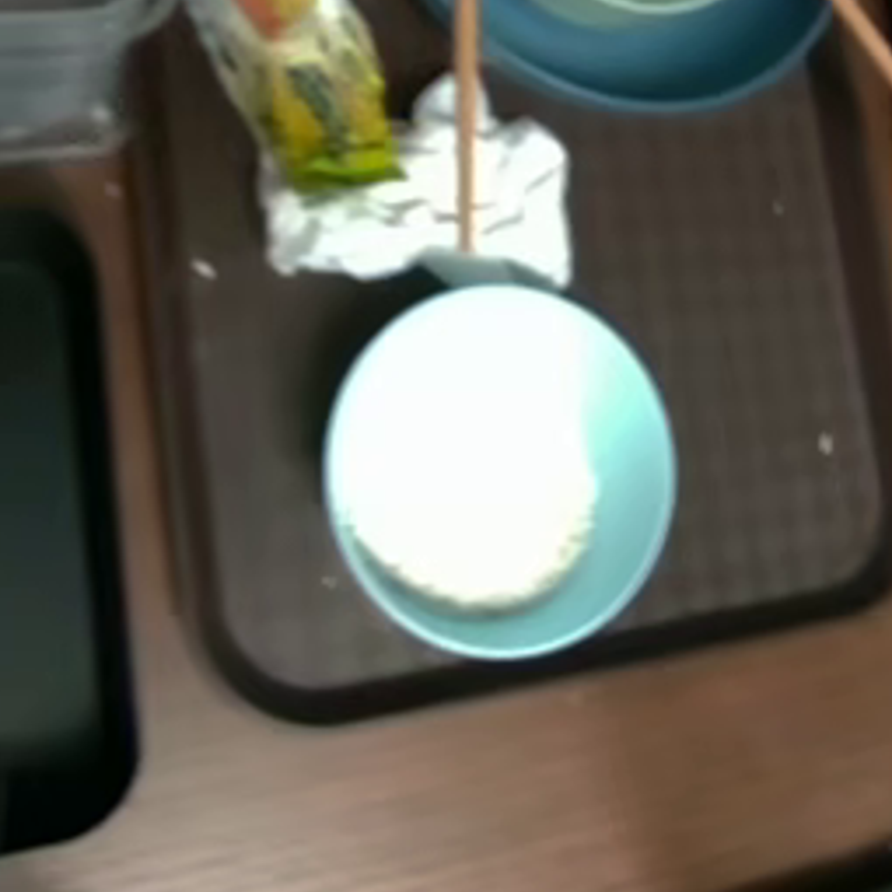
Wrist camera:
Q1. For my lab report, what is the width of the small pale blue bowl at <491, 330>, in cm? Format: JSON
A1. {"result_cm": 11.8}

